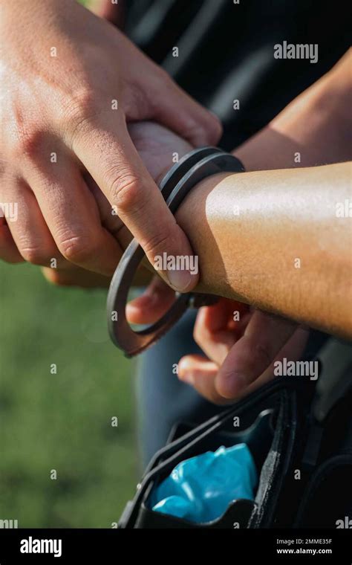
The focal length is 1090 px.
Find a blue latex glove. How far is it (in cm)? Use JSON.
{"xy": [207, 484], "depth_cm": 48.3}
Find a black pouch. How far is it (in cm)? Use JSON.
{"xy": [252, 430], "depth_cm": 50.7}
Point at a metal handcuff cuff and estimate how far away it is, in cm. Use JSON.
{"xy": [135, 253], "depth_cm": 48.2}
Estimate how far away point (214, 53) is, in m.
0.672
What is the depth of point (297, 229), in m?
0.423
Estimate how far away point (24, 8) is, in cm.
53.3
